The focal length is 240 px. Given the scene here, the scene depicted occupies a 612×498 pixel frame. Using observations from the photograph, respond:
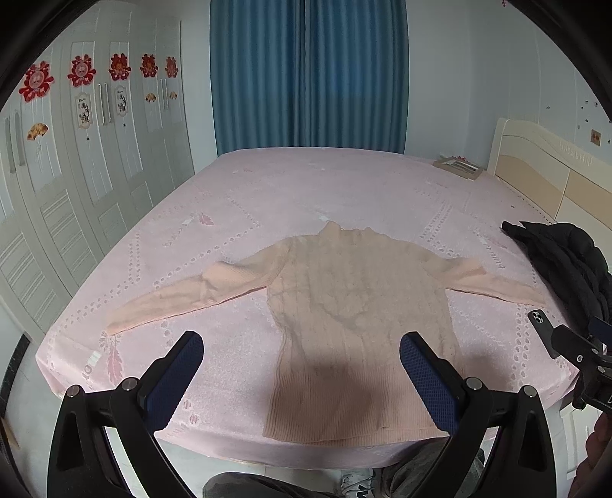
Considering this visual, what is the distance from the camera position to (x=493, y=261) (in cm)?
53.6

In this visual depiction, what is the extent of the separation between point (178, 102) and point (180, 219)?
194.1 cm

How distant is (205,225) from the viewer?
2.264 ft

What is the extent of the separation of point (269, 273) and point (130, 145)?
1.713 metres

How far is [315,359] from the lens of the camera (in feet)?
1.140

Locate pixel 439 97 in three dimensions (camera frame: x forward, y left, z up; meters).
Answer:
(1.558, -1.341, 1.628)

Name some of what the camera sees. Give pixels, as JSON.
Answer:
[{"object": "peach cable-knit sweater", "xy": [352, 306]}]

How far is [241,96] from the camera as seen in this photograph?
177.6cm

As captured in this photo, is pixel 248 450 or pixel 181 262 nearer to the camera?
pixel 248 450

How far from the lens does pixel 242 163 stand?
1.264 meters

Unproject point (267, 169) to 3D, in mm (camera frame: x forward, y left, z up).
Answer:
(1118, 173, 483)

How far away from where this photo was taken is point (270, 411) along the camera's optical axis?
28.2 cm

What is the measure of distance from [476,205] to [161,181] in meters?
2.331

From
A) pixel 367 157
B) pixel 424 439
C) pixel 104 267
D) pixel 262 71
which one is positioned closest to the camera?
pixel 424 439

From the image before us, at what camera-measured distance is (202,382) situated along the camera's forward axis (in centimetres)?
31.4

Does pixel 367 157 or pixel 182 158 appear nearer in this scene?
pixel 367 157

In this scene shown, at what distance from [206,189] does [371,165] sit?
35.34 inches

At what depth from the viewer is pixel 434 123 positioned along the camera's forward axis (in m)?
1.747
